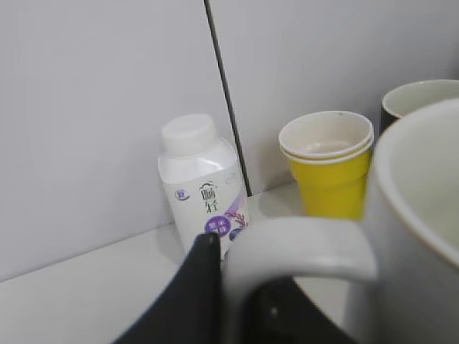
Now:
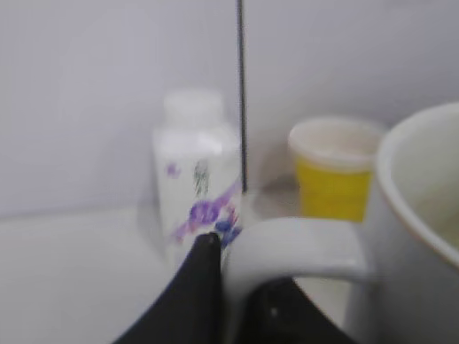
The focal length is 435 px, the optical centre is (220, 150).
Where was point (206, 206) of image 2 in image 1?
[217, 220]
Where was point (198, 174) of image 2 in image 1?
[205, 193]
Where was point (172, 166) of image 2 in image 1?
[180, 189]
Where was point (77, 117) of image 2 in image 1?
[83, 161]
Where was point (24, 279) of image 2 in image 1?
[69, 319]
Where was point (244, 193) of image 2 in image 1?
[249, 198]
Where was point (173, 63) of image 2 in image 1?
[160, 94]
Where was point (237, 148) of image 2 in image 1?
[235, 161]
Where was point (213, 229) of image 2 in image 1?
[227, 239]
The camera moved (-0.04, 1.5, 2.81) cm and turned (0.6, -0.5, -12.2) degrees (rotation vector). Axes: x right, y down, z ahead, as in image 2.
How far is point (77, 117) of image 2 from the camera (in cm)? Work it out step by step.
In image 1: (83, 161)
Lens distortion: small
With the camera's turn undone = (83, 161) rotated by (-0.6, 0.5, 12.2) degrees = (87, 137)
Shift in y = 137 − 117 = 20 px
Pixels from centre = 137 − 150 = -13 px
Depth = (focal length × move down − pixels from centre × move ahead) ÷ shift = (435 × 1.5 − (-13) × 2.81) ÷ 20 = (652.5 − (-36.53)) ÷ 20 = 689.03 ÷ 20 = 34.5 cm
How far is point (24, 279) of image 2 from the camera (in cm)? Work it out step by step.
In image 1: (69, 319)
Lens distortion: small
With the camera's turn undone = (69, 319) rotated by (-0.6, 0.5, 12.2) degrees = (40, 288)
Shift in x = 40 − 24 = 16 px
Pixels from centre = 40 − 220 = -180 px
Depth = (focal length × move right − pixels from centre × move ahead) ÷ shift = (435 × (-0.04) − (-180) × 2.81) ÷ 16 = (-17.4 − (-505.8)) ÷ 16 = 488.4 ÷ 16 = 30.5 cm
